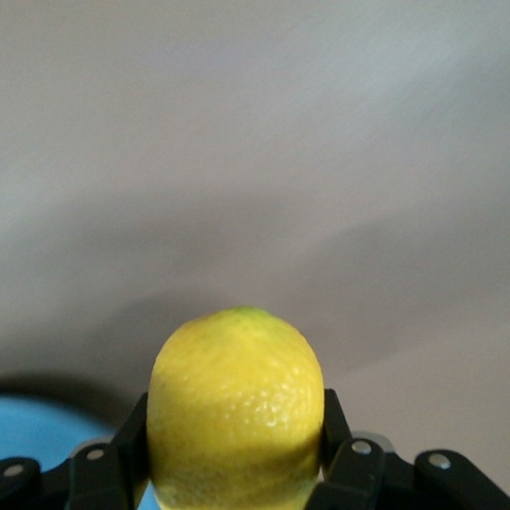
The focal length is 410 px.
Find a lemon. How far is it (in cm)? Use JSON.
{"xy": [236, 397], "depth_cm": 12.0}
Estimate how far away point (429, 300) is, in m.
0.255
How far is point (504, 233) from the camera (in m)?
0.246
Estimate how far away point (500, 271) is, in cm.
25.2
